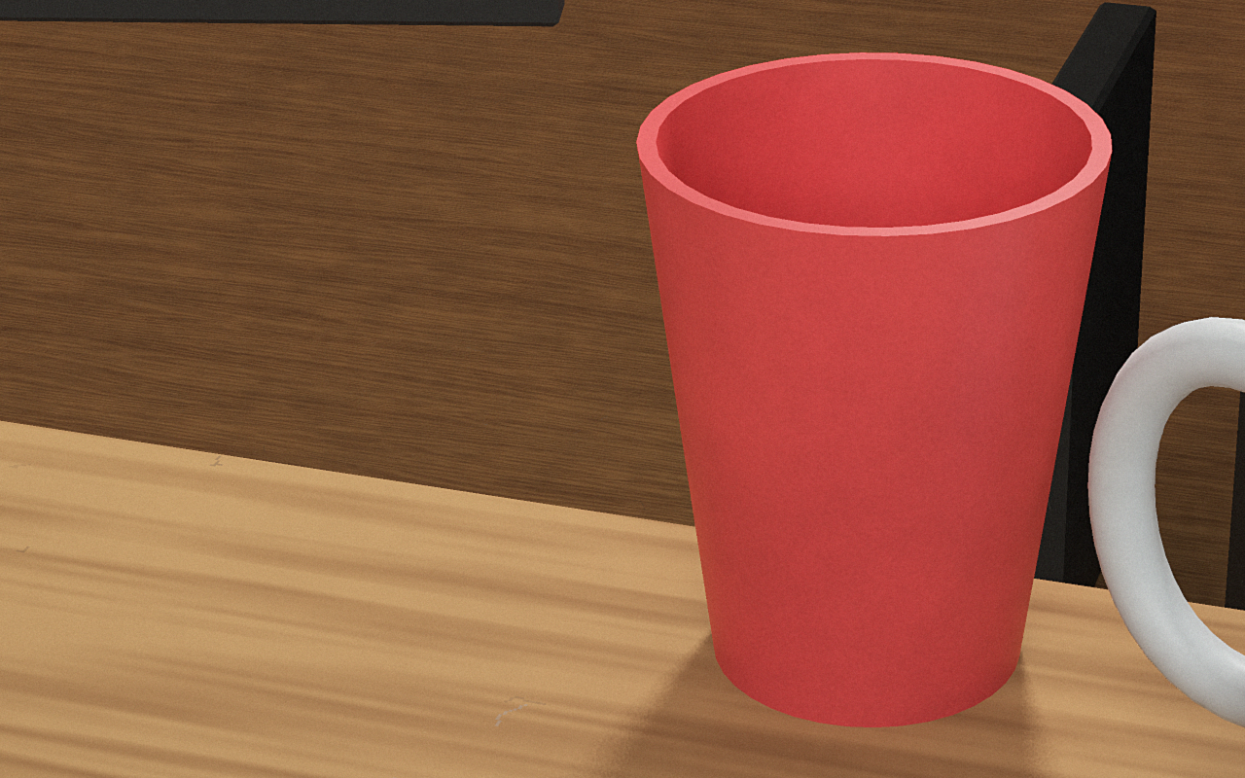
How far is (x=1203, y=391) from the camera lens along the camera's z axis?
2.44 metres

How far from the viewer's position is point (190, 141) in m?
2.93

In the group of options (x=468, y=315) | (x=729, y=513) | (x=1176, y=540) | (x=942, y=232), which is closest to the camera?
(x=942, y=232)

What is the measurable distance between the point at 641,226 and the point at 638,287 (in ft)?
0.40

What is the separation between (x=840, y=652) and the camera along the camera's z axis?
19.98 inches

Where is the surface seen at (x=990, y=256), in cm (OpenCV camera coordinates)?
(5.4, -2.0, 46.9)

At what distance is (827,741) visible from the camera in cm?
51.2

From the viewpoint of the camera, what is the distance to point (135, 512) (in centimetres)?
58.4

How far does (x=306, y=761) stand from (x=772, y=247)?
11.6 cm

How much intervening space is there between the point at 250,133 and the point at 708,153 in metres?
2.46

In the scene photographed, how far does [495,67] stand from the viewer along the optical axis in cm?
307.5

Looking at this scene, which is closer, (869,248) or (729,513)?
(869,248)

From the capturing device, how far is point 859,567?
19.59 inches

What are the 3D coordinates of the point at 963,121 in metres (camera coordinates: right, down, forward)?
(0.056, -0.044, 0.525)

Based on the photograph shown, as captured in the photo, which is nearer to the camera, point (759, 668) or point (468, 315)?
point (759, 668)

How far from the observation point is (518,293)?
8.601 ft

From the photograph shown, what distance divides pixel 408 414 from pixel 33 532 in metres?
1.86

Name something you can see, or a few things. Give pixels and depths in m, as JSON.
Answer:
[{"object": "cup", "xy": [871, 364], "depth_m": 0.476}]
